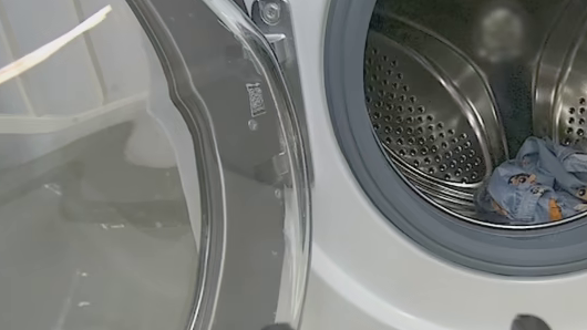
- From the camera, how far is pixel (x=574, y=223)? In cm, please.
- I'd say 49.0 cm.
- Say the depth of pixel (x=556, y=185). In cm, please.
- I'd estimate 57.6 cm.
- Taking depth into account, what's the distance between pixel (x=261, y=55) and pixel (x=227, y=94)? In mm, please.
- About 39 mm, straight-line.
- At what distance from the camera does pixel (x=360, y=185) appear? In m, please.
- About 0.473 m.
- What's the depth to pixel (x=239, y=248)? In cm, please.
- Looks like 33.5 cm.
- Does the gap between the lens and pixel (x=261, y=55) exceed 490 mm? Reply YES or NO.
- NO
